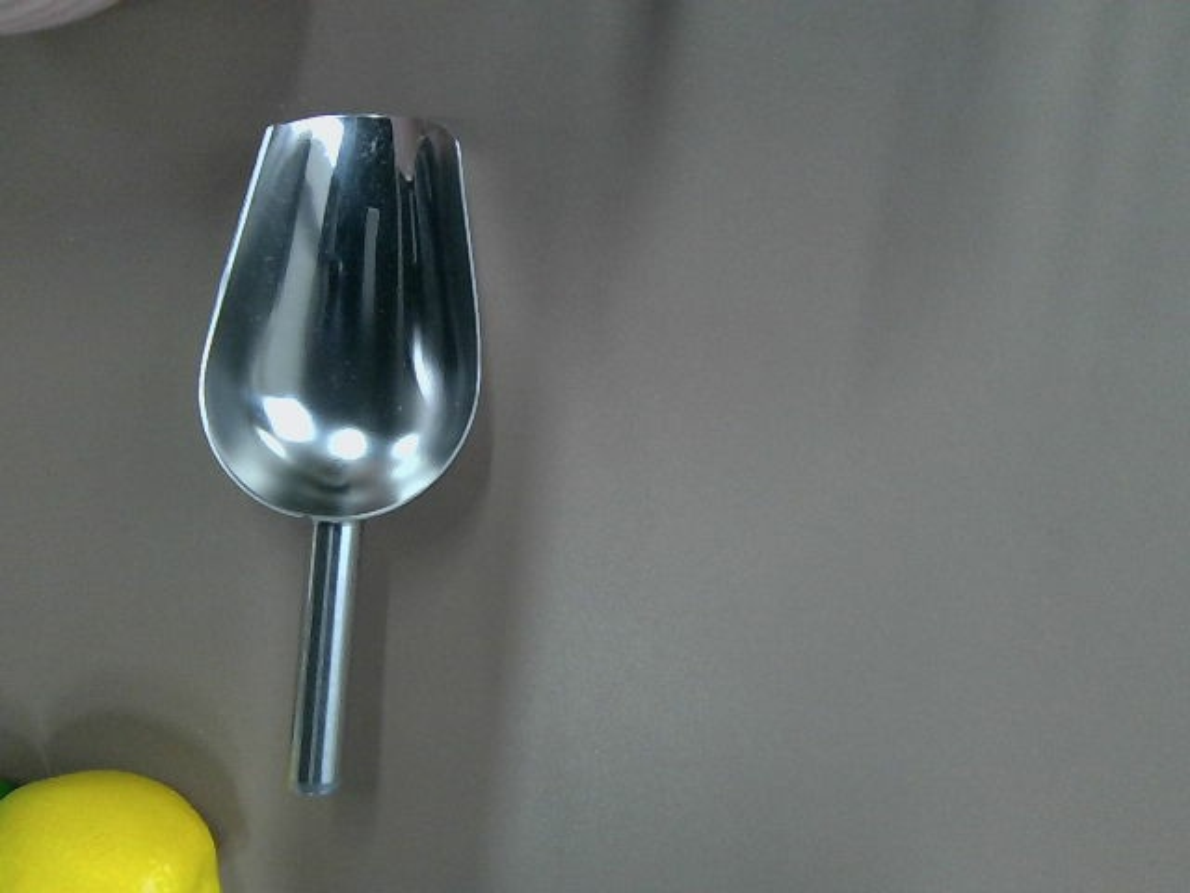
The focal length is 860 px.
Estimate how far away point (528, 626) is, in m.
0.342
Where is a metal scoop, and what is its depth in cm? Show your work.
Position in the image: (341, 358)
Edge pixels: (203, 419), (439, 474)
Size in pixels = √((439 - 203)² + (474 - 419)²) = 242 px
Physical size ≈ 8.3 cm
Distance from the camera = focal length · physical size / size in pixels = 860 · 8.3 / 242 = 29.5 cm
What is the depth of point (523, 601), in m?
0.341
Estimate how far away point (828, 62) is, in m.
0.306
